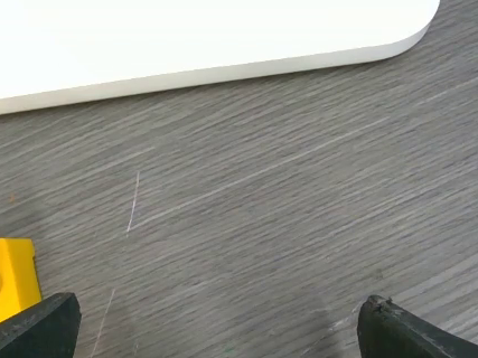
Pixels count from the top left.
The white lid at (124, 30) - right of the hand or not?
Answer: No
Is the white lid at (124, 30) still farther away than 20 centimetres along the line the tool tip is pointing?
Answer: No
